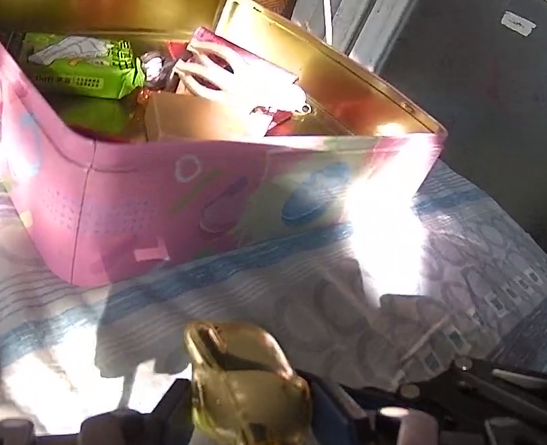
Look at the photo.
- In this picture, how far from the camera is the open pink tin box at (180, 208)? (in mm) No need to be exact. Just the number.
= 215
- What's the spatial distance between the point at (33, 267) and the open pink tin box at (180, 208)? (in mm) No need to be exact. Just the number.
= 72
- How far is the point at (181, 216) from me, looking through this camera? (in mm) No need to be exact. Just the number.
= 220
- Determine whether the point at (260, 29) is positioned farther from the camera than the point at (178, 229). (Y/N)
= Y
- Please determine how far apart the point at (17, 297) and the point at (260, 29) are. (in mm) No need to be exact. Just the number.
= 407
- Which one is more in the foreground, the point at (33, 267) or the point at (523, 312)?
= point at (33, 267)
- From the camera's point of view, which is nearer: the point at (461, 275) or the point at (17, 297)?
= point at (17, 297)
